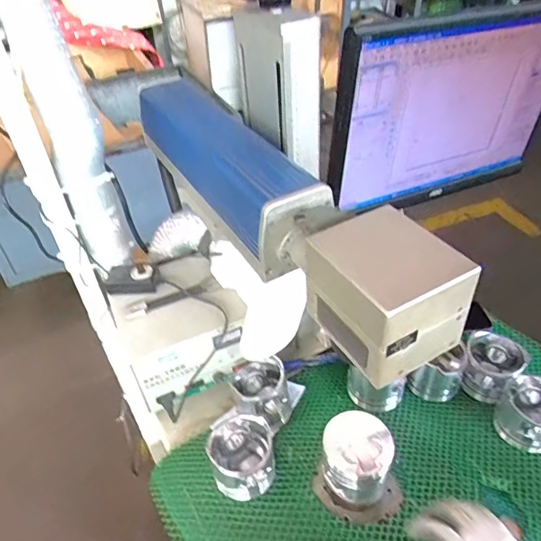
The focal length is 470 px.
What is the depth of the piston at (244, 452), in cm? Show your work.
Edges: (241, 414), (241, 502)
Real span ≈ 12.6 cm
Span in pixels = 502 - 414 = 88 px
Distance = focal length · real span / span in pixels = 470 · 12.6 / 88 = 67.3 cm
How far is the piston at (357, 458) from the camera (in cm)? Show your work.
Edges: (357, 410), (357, 507)
Real span ≈ 13.3 cm
Span in pixels = 507 - 410 = 97 px
Distance = focal length · real span / span in pixels = 470 · 13.3 / 97 = 64.4 cm
